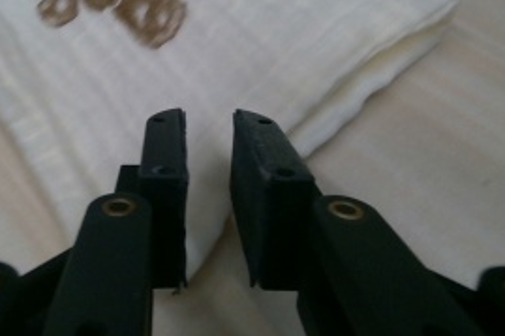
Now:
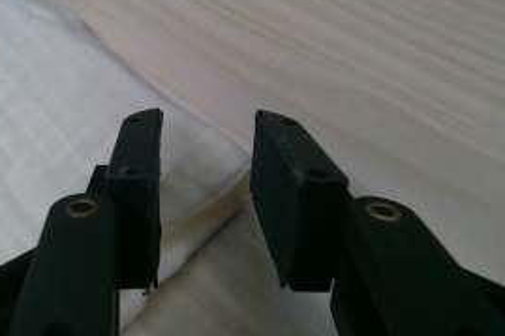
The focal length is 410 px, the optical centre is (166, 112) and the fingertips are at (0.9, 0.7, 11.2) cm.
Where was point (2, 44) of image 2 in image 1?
out of view
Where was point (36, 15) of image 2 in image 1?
out of view
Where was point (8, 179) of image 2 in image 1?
[232, 12]
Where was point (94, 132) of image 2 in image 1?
out of view
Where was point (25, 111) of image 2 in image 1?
out of view
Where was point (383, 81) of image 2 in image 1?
out of view
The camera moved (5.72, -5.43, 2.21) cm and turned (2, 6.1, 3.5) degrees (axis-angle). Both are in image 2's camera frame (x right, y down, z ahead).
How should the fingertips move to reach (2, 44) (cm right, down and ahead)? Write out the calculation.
Same point in image 1: out of view, so can't triangulate
Depth by eye ~ 15.9 cm
Right of the camera = (x - centre x) * depth / focal length = (2 - 166) * 15.9 / 410 = -6.4 cm
Down from the camera = (y - centre y) * depth / focal length = (44 - 112) * 15.9 / 410 = -2.6 cm
Offset = (right, down, depth) - fingertips = (-6.4, -2.6, 15.9) - (0.9, 0.7, 11.2) = (-7.3, -3.3, 4.7) cm
Between the fingers? no
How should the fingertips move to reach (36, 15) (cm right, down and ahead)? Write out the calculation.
Same point in image 1: out of view, so can't triangulate
Depth by eye ~ 16.5 cm
Right of the camera = (x - centre x) * depth / focal length = (36 - 166) * 16.5 / 410 = -5.2 cm
Down from the camera = (y - centre y) * depth / focal length = (15 - 112) * 16.5 / 410 = -3.9 cm
Offset = (right, down, depth) - fingertips = (-5.2, -3.9, 16.5) - (0.9, 0.7, 11.2) = (-6.1, -4.6, 5.3) cm
Between the fingers? no
